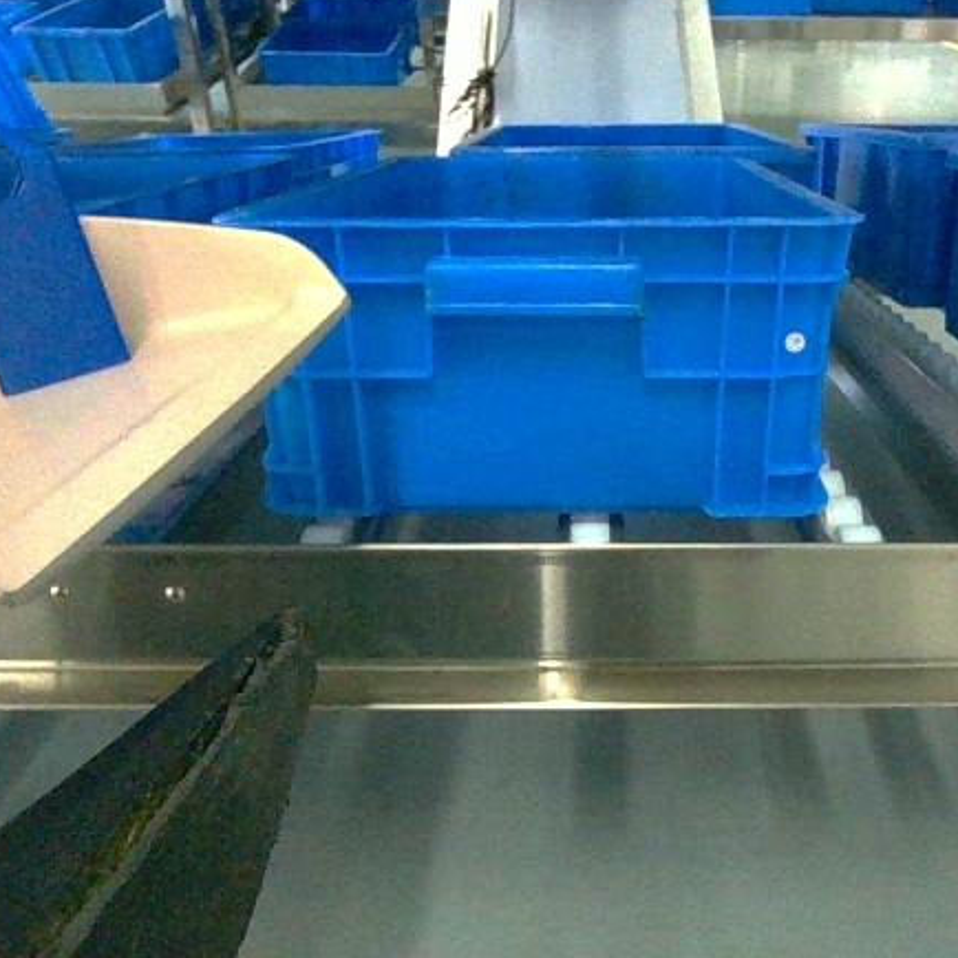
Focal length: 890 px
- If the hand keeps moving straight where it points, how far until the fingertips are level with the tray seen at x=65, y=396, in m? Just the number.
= 0.219
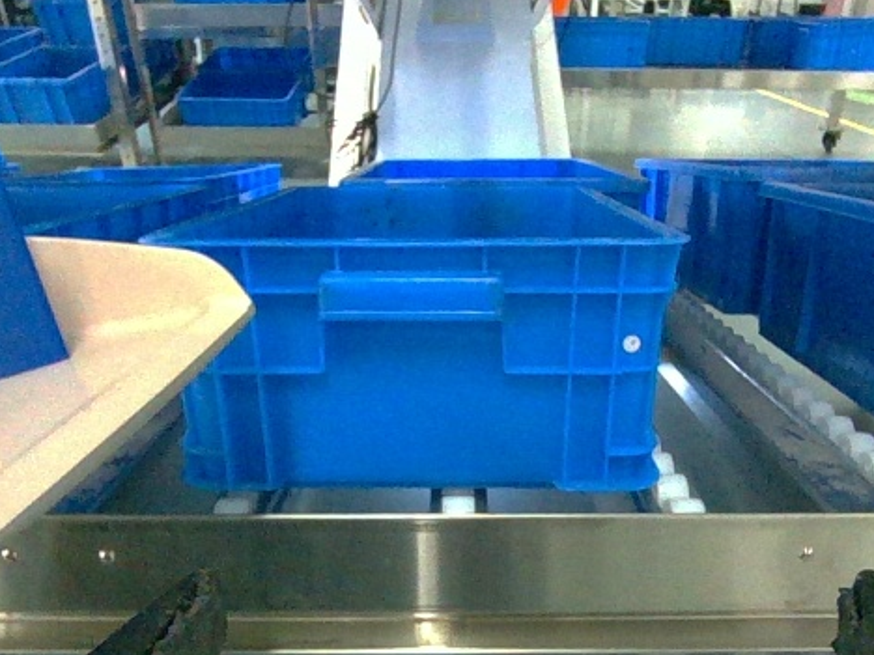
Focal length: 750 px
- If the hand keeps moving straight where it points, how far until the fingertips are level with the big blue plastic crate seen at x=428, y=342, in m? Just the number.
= 0.344
